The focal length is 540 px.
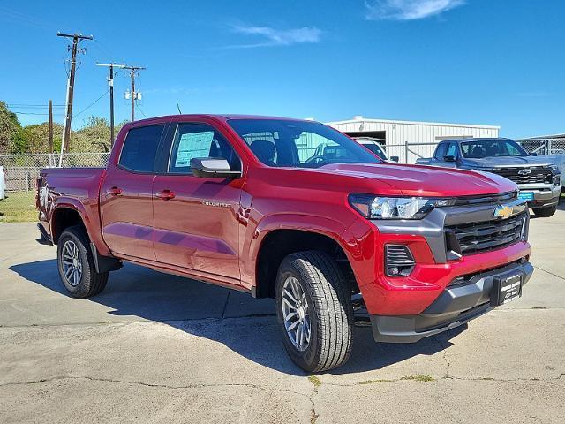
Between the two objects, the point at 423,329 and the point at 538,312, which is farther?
the point at 538,312

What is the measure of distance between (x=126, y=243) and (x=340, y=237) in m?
2.67

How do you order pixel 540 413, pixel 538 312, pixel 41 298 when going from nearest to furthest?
pixel 540 413, pixel 538 312, pixel 41 298

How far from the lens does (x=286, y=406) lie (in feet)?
10.7

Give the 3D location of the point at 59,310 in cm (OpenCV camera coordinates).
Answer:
(-231, 102, 560)

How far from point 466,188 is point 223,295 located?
3347 mm

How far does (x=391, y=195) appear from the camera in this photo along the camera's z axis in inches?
127

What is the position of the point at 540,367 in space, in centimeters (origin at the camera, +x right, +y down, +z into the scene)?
(180, 108, 375)

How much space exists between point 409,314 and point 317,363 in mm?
733

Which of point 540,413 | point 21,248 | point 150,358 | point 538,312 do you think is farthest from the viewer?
point 21,248

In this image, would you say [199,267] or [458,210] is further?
[199,267]

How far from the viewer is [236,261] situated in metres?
4.12

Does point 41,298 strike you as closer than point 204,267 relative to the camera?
No

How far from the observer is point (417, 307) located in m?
3.21

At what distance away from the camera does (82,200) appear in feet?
18.8

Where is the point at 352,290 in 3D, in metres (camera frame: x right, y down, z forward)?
(0.50, 0.55, 3.83)

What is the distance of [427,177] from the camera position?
3.52 m

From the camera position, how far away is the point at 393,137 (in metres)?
37.2

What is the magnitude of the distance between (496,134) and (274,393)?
4073cm

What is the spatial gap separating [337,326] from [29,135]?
80.6 m

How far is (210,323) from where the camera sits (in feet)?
16.4

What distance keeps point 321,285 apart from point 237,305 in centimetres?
227

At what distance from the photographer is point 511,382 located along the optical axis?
3.53 metres
